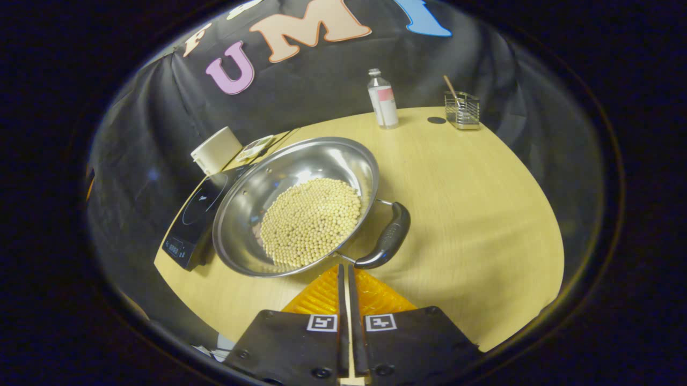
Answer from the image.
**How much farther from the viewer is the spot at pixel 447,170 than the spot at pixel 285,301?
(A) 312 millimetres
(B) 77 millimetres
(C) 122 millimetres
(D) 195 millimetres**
B

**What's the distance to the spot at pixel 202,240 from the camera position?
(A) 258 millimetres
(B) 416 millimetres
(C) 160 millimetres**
A

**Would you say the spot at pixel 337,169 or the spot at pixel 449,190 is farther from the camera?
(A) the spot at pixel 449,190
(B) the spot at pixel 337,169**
B

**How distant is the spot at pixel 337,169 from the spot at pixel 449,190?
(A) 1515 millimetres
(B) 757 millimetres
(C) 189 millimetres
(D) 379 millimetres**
C

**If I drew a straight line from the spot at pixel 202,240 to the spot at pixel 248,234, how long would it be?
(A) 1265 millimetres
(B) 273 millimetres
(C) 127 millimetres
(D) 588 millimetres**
C

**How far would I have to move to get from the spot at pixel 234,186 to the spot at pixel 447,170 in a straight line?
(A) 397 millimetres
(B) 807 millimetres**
A

